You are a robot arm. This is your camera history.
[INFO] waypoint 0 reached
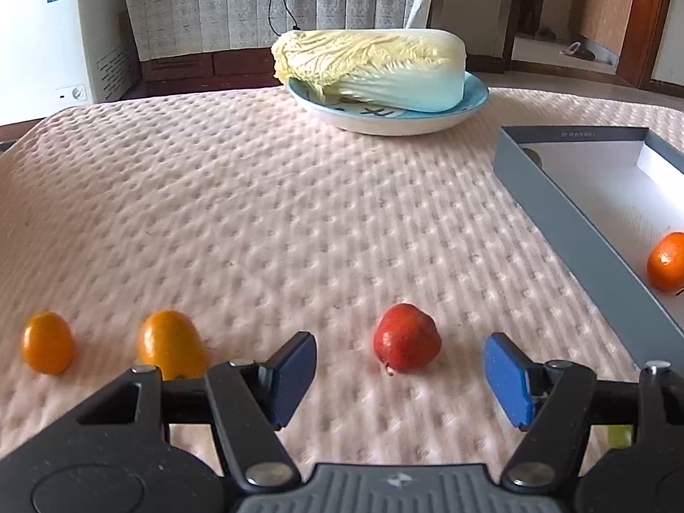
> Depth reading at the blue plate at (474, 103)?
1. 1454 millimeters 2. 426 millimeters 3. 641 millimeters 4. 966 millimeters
2
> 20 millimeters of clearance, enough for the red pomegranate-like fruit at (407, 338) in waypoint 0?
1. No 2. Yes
1
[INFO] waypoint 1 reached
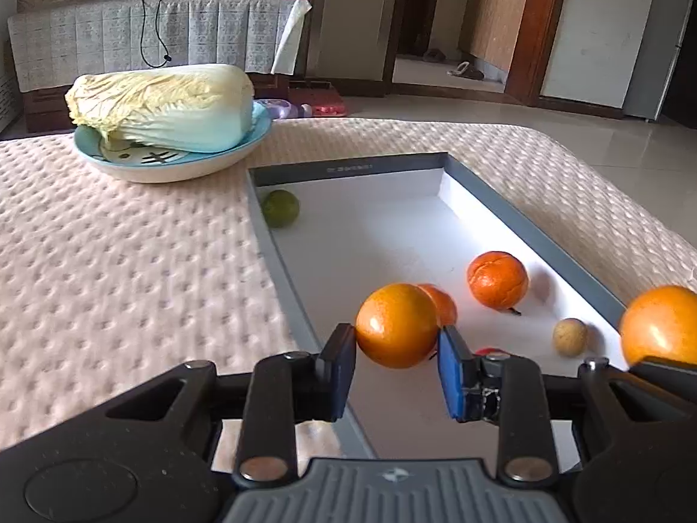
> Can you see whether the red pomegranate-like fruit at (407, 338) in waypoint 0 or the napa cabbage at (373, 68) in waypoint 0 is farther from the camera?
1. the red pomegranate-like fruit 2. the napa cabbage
2
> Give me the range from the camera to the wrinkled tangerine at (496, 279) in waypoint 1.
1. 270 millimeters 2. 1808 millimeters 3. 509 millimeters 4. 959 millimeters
1
